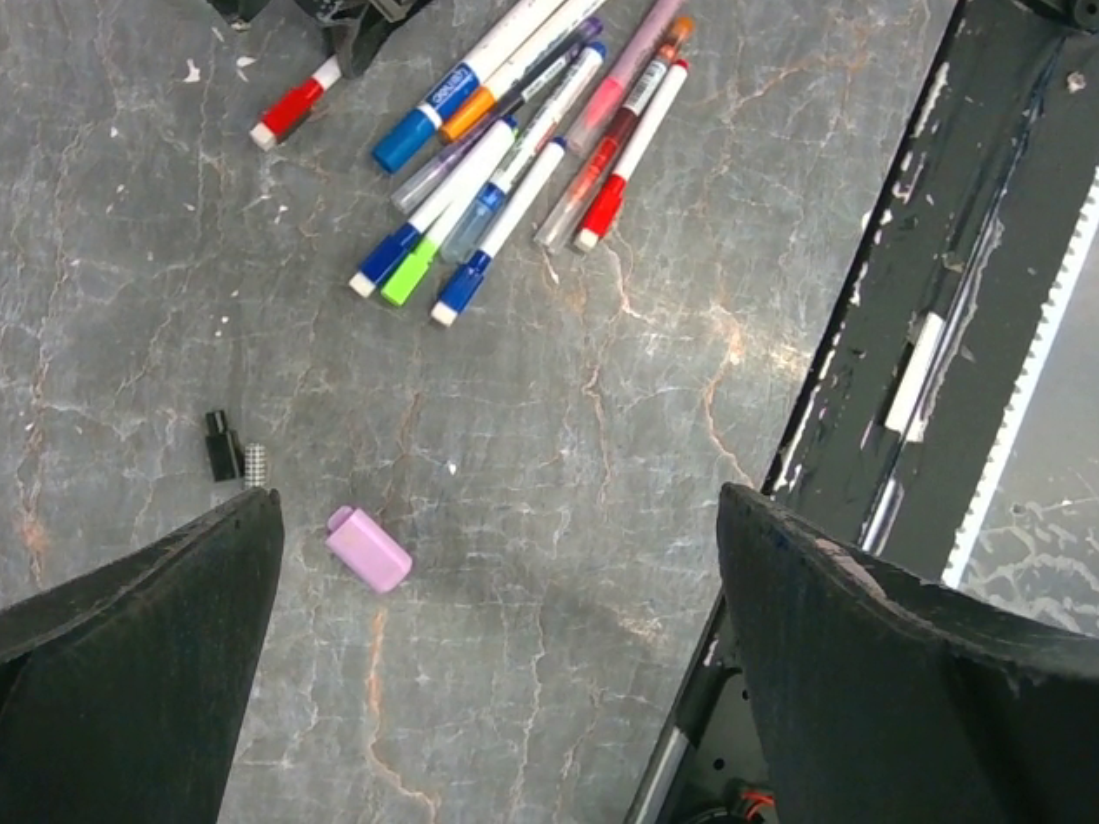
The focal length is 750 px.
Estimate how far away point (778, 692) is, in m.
0.115
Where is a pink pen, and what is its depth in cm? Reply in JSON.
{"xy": [639, 49], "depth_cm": 38.3}
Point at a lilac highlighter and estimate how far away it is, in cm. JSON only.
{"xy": [357, 541], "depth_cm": 35.7}
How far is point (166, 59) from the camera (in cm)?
35.4
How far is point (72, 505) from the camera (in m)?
0.353
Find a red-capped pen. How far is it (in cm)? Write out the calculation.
Location: (604, 211)
Edges: (581, 251), (686, 62)
Size in the image = √((686 − 581)² + (251 − 62)²) = 216 px
True size ≈ 11.4 cm
Depth = focal length × true size ÷ size in the image = 750 × 11.4 ÷ 216 = 39.6 cm
